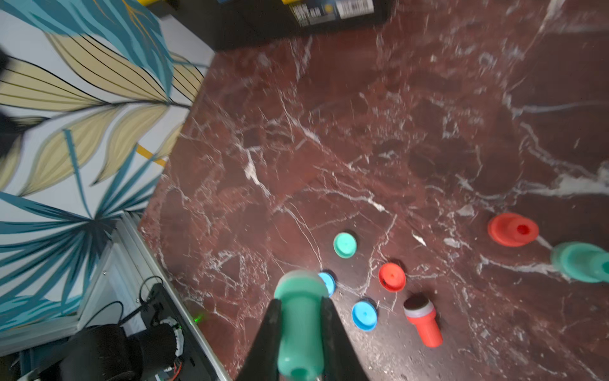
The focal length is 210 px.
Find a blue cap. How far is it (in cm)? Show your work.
Location: (364, 315)
Opposite edges: (351, 316), (377, 316)
Size in pixels = 377 − 351 = 26 px
Real size ≈ 2.8 cm
Depth = focal length × real size / size in pixels = 210 × 2.8 / 26 = 22.6 cm
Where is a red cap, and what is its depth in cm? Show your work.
Location: (392, 277)
Opposite edges: (381, 283), (403, 271)
Size in pixels = √((403 − 381)² + (283 − 271)²) = 25 px
Real size ≈ 2.6 cm
Depth = focal length × real size / size in pixels = 210 × 2.6 / 25 = 21.8 cm
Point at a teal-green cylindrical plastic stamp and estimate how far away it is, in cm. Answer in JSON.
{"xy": [301, 289], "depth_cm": 9.3}
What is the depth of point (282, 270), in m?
0.293
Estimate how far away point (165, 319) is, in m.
0.365
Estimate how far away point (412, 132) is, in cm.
24.1
